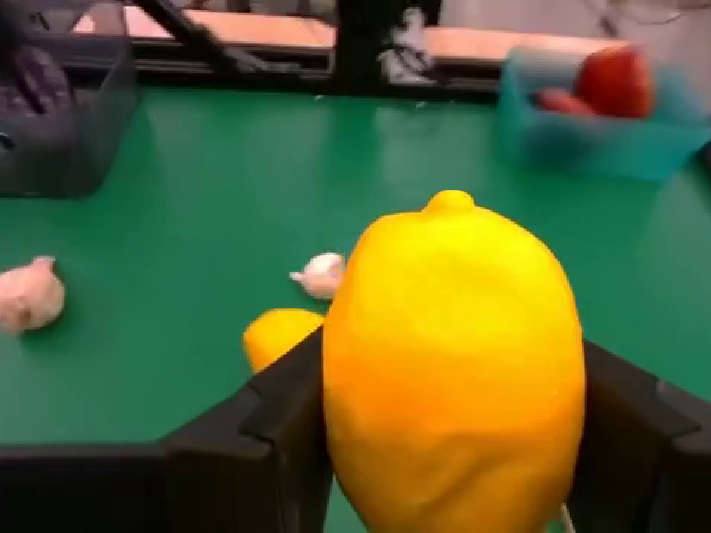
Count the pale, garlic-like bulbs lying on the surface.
Two bulbs.
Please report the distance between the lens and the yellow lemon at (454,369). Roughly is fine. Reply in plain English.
The yellow lemon at (454,369) is at a depth of 7 cm.
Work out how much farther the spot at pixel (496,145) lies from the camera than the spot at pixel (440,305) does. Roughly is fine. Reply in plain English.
Measured from the camera, the spot at pixel (496,145) sits behind the spot at pixel (440,305) by 43 cm.
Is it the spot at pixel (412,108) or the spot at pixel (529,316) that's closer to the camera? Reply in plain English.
For the spot at pixel (412,108) versus the spot at pixel (529,316), closer to the camera is the spot at pixel (529,316).
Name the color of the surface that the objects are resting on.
The objects are resting on a flat green surface.
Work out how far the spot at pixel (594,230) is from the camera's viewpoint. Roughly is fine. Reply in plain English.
The camera is separated from the spot at pixel (594,230) by 44 cm.
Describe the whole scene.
A black gripper holds a bright yellow, lemon-like object close to the camera, above a green surface. Behind it are another yellow object and some pale garlic-like bulbs. Farther back, a dark see-through bin is on the left and a teal container with red items in it is on the right.
